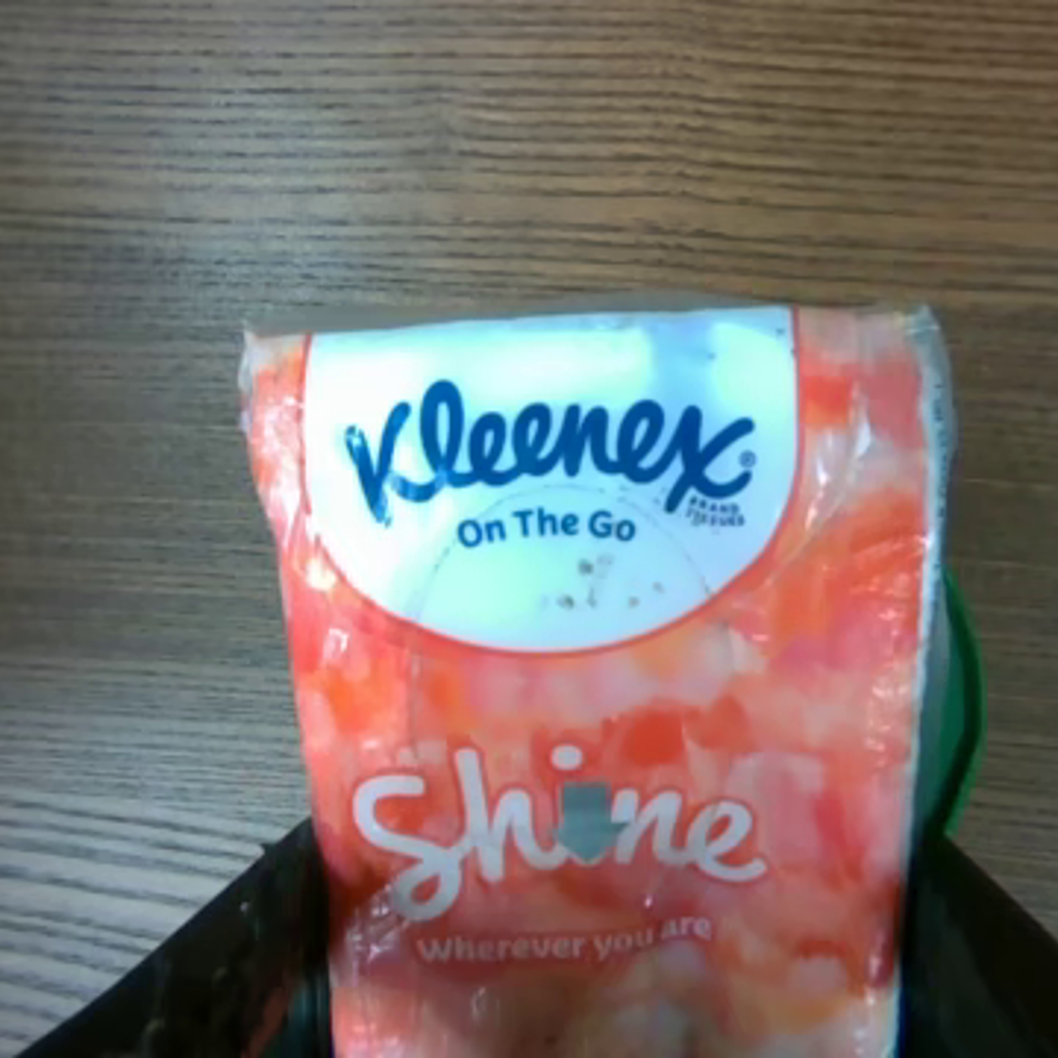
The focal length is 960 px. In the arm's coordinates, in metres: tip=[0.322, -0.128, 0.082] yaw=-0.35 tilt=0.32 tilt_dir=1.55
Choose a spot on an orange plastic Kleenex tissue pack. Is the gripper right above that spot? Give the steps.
Orange plastic Kleenex tissue pack: at (609, 677)
Spot straight below the gripper: (604, 868)
Error right in the picture ≈ 0.002 m
Error up in the picture ≈ 0.026 m
Picture right, in the arm's axes = (cos(yaw), sin(yaw)) = (cos(-0.35), sin(-0.35)) = (0.939, -0.343)
Picture up, in the arm's axes = (-sin(yaw), cos(yaw)) = (0.343, 0.939)
Move = error right × picture right + error up × picture up = 0.002 × (0.939, -0.343) + 0.026 × (0.343, 0.939) = (0.011, 0.024) m
Goal = tip + move = (0.322, -0.128) + (0.011, 0.024) = (0.333, -0.104) m
Length of the move = √(0.011² + 0.024²) = 0.026 m
Lined up (within 0.02 m)? 0.026 ≥ 0.02, so no
